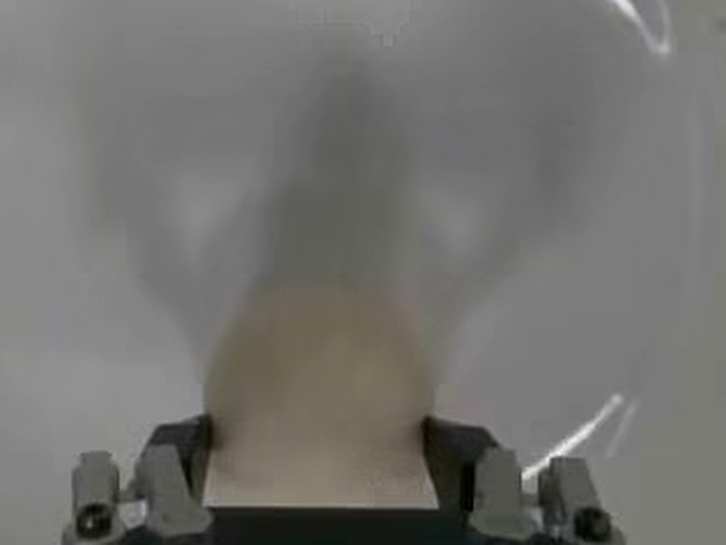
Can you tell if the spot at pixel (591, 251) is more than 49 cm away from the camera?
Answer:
No.
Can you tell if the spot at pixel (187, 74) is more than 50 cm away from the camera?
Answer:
No.
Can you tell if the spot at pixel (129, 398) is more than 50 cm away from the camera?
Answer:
No.
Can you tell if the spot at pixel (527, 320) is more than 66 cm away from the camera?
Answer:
No.
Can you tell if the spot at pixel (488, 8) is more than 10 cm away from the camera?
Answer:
Yes.
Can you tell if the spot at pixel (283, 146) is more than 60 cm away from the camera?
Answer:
No.
